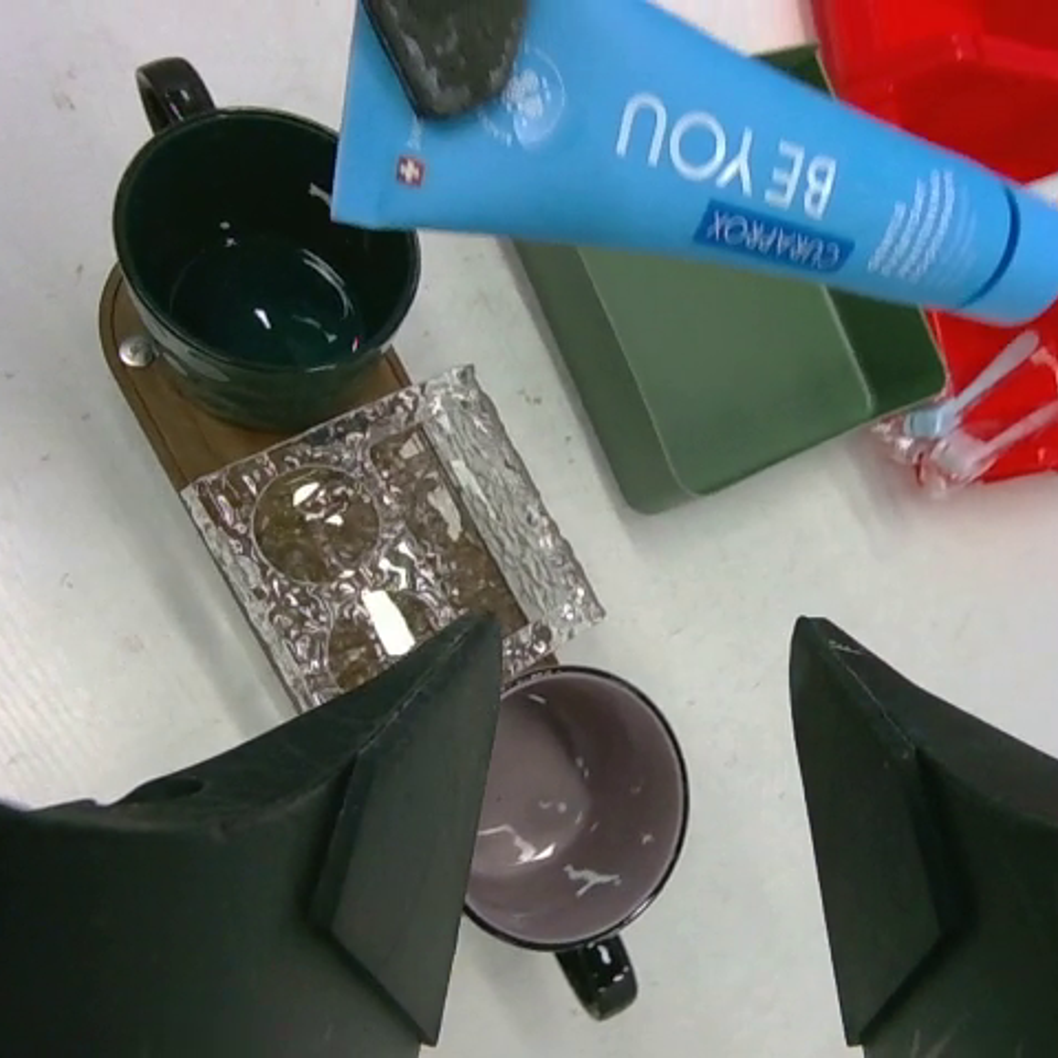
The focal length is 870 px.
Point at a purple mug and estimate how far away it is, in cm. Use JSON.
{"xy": [565, 805], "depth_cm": 36.2}
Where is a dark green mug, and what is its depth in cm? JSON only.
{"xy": [267, 265], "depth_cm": 34.5}
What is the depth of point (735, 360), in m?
0.48
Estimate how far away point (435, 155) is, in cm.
13.0
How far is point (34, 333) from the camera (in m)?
0.33
